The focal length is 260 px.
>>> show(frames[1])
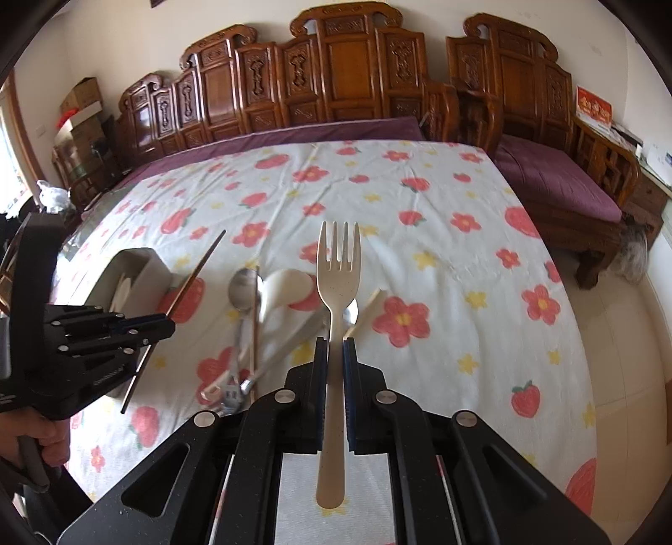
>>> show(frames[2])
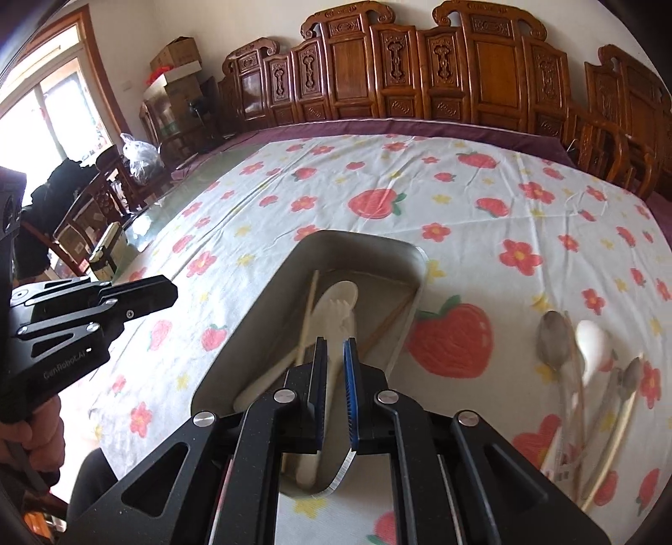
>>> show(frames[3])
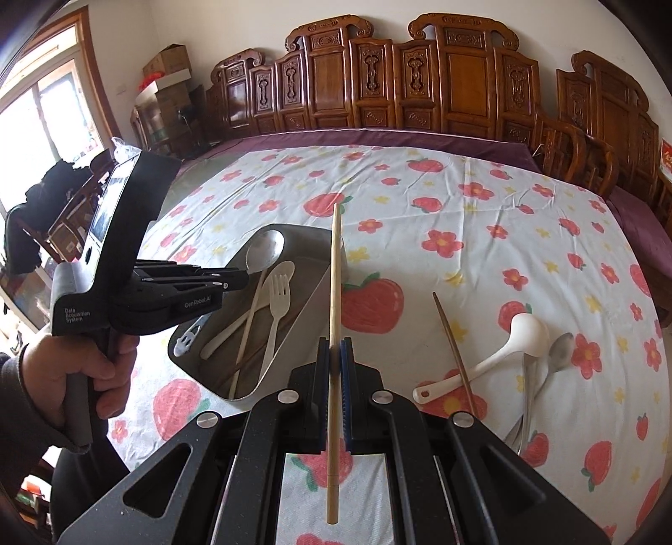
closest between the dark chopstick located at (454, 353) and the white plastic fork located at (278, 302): The dark chopstick
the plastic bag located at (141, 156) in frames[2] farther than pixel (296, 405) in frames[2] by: 46.1 in
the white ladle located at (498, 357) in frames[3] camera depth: 7.9 in
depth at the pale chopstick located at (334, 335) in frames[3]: 5.0 in
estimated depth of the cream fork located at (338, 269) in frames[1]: 5.9 in
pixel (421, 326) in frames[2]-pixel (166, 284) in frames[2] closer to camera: Pixel (166, 284) in frames[2]
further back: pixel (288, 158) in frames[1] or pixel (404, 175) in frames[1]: Pixel (288, 158) in frames[1]
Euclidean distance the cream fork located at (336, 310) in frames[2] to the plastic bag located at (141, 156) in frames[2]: 74.7 in
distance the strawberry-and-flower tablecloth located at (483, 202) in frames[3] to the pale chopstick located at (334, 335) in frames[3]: 15.5 in
